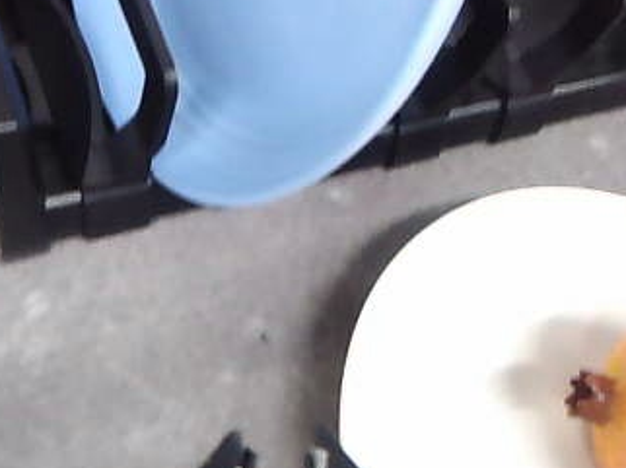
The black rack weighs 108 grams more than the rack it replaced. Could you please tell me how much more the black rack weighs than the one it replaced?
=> It weighs 108 grams more.
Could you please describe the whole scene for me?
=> A light blue dish stands in a black rack along the top of the view, above a mottled grey surface. At the lower right is a round white dish with part of an orange-yellow object on it, which has a reddish-brown, crown-like tip. The dark tips of what looks like a gripper show at the bottom edge.
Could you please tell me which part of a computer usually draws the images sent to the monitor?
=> The graphics processor (GPU)
distance from camera to the plate at (486,367), in centimeters?
=> 33 cm.
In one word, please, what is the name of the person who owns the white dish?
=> Unknown
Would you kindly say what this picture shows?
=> It shows a close view of a blue dish in a black rack and a white dish holding a partly visible orange-yellow object, all on a grey surface.
